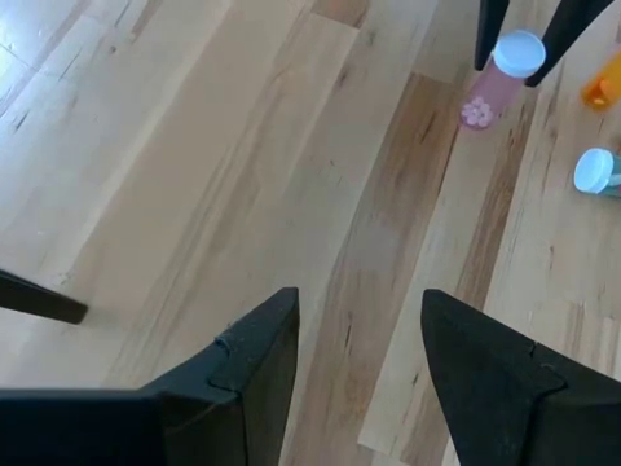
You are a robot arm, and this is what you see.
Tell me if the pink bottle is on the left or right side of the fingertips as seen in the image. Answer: Right.
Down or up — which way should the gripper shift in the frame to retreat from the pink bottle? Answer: Down.
